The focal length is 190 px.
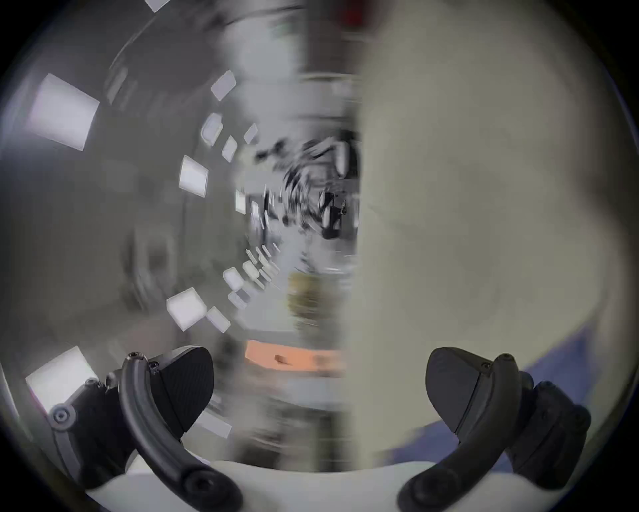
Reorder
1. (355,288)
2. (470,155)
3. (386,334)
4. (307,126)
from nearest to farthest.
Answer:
(470,155), (386,334), (355,288), (307,126)

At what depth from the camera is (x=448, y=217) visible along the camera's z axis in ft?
1.06

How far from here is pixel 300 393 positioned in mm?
2172

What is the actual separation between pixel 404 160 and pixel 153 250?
3.62m

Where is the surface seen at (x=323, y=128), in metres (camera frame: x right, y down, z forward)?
(0.083, -2.515, 3.190)

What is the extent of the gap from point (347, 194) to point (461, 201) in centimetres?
319.2

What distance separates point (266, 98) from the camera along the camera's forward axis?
2.18m

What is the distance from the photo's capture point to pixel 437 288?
35.7 cm

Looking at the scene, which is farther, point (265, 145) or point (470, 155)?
point (265, 145)

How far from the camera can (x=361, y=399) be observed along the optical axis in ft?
2.06

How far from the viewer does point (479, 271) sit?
0.24 meters

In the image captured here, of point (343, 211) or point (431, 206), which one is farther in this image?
point (343, 211)

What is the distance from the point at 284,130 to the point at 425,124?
3743 mm

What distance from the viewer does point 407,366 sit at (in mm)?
407

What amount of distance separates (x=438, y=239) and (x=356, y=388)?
73.0 centimetres

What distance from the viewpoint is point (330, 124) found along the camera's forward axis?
3.05 metres

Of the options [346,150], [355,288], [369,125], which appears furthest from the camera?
[346,150]

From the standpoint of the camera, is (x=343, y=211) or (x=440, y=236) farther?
(x=343, y=211)

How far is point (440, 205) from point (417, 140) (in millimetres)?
195

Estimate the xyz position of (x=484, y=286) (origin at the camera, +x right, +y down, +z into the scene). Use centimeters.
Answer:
(26.7, 4.8, 22.8)

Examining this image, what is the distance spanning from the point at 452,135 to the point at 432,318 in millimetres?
390

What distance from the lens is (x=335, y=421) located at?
149.8 centimetres

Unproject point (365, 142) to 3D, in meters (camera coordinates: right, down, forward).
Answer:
(0.227, -0.559, 0.806)
